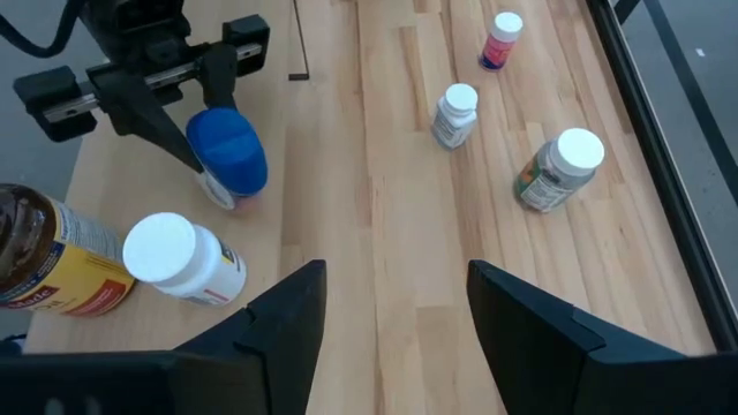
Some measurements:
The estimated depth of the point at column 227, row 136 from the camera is 25 cm.
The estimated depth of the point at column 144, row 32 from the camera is 27 cm.
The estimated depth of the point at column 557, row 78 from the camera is 57 cm.
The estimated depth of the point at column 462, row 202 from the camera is 50 cm.
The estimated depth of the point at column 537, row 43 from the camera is 60 cm.
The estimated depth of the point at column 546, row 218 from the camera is 49 cm.
